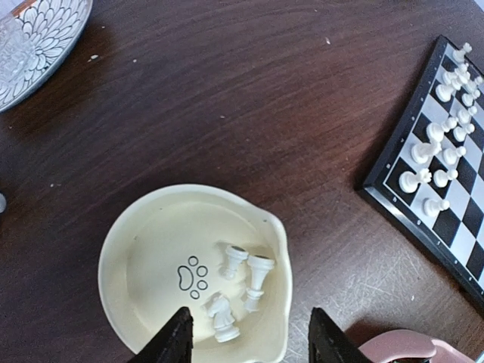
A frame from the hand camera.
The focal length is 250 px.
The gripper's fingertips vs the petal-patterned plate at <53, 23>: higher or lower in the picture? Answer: lower
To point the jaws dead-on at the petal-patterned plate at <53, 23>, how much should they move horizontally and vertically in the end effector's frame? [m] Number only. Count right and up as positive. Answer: [-0.258, 0.195]
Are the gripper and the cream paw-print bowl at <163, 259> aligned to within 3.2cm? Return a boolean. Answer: false
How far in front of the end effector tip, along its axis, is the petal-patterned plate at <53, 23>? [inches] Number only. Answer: 8.6
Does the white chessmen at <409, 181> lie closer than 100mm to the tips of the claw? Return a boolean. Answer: false
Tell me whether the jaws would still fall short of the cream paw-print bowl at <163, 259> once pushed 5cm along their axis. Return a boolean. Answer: true
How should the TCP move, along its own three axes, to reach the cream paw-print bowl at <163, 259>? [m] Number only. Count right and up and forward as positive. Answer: [-0.063, -0.031, 0.073]
